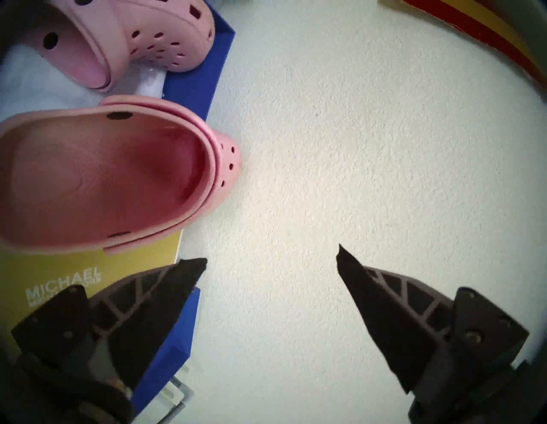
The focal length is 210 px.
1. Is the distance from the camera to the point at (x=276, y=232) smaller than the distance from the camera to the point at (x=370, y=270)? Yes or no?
No.
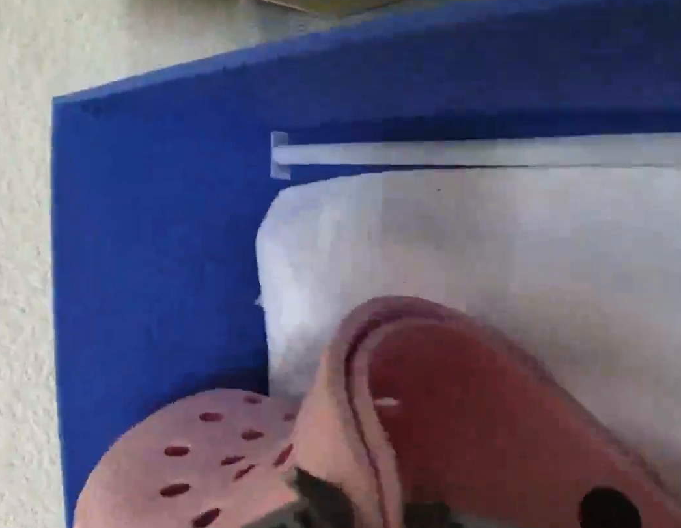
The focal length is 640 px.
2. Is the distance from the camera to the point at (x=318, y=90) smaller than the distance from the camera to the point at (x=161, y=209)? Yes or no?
Yes.
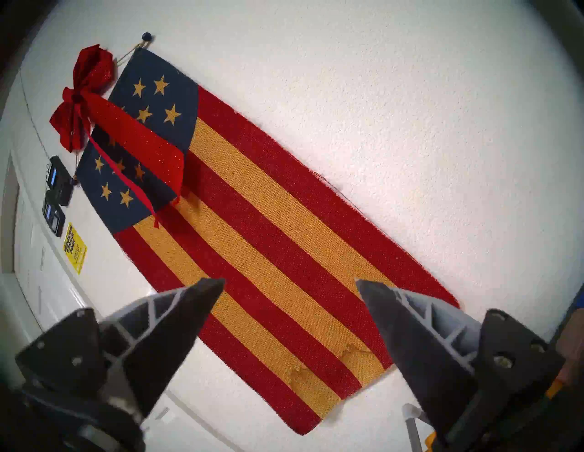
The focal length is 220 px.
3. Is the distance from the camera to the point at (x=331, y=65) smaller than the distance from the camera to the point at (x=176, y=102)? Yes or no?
Yes.
